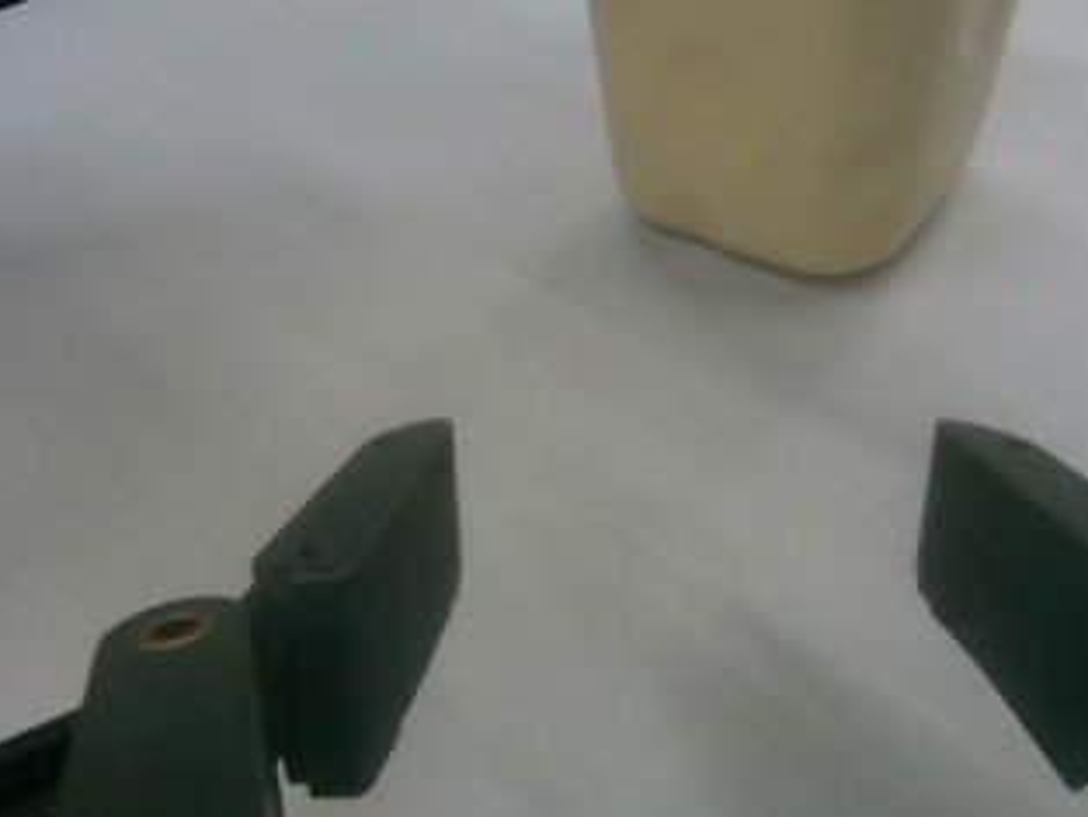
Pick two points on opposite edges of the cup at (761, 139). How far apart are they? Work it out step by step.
Real size ≈ 9.3 cm
Opposite edges: (610, 139), (975, 139)
Apparent size = 975 - 610 = 365 px
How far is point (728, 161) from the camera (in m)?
0.175
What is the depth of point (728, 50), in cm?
15.5
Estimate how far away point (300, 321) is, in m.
0.208
